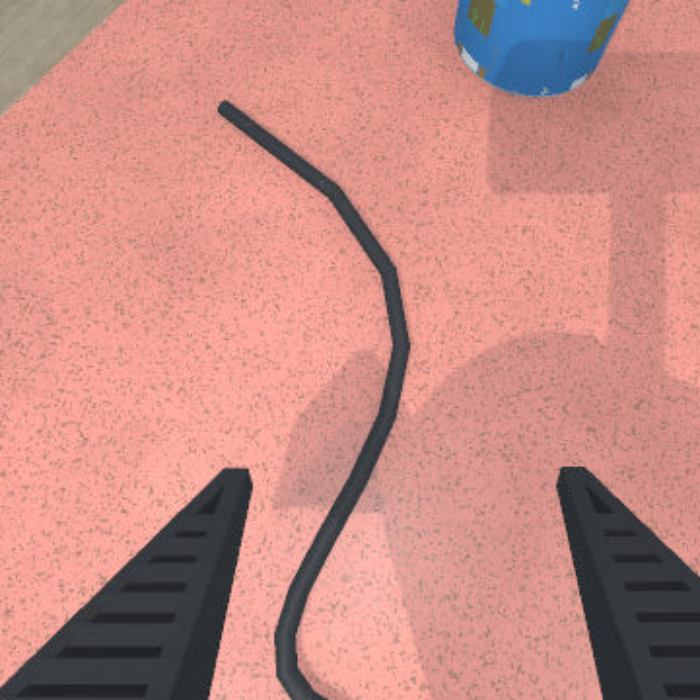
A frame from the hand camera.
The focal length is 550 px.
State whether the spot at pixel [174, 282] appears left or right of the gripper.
left
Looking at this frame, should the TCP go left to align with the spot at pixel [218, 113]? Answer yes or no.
yes
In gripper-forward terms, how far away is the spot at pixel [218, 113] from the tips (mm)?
164
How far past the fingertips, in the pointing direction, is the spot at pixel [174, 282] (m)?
0.099
